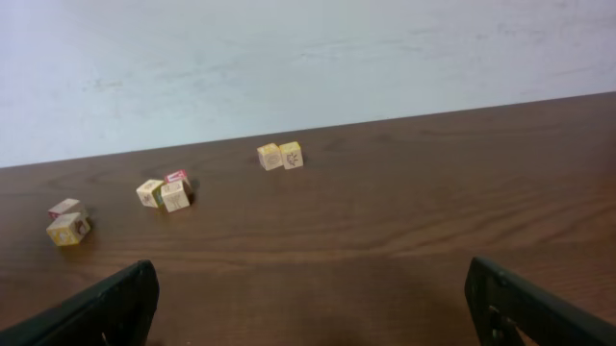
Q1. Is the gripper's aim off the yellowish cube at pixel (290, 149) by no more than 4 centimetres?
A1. No

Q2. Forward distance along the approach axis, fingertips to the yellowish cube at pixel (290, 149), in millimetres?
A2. Roughly 371 millimetres

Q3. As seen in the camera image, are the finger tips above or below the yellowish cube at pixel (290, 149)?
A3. Below

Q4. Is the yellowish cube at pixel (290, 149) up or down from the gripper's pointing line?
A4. Down

